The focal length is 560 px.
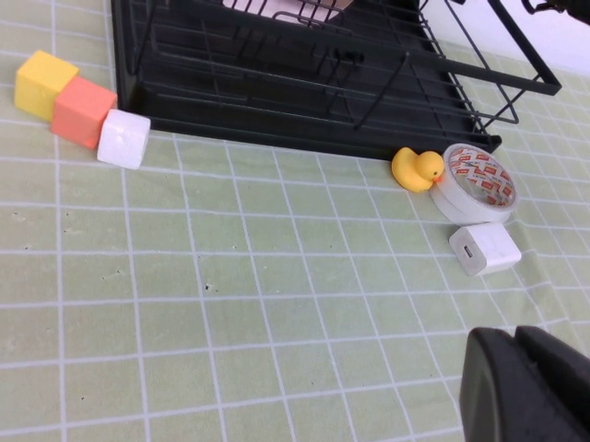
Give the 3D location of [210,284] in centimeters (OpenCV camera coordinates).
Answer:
(-6.1, 3.8, 42.0)

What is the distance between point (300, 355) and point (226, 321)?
0.061 metres

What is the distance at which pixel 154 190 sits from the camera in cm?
44.8

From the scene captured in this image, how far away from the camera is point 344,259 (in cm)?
49.1

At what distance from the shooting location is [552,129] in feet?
2.670

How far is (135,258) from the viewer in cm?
40.7

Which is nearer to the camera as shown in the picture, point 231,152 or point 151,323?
point 151,323

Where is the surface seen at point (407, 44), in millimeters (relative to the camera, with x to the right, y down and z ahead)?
(152, -247, 737)

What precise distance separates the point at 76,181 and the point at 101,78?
12.2 cm

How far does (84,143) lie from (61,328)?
0.515ft

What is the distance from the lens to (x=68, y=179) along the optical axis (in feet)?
1.386

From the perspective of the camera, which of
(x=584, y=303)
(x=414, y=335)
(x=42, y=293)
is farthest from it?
(x=584, y=303)

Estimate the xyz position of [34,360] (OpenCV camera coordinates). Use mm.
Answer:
(-154, 77, 338)

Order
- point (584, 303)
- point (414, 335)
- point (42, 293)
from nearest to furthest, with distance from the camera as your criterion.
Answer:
1. point (42, 293)
2. point (414, 335)
3. point (584, 303)

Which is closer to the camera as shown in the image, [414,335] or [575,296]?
[414,335]

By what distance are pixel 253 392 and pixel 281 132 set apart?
0.252 metres

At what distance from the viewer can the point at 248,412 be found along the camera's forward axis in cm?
37.4

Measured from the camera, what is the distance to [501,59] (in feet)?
2.673

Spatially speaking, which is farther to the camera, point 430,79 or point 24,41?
point 430,79

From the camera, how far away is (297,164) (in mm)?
537

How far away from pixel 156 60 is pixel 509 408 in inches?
18.63

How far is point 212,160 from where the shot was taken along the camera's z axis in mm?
494

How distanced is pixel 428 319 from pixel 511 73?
48.1 cm
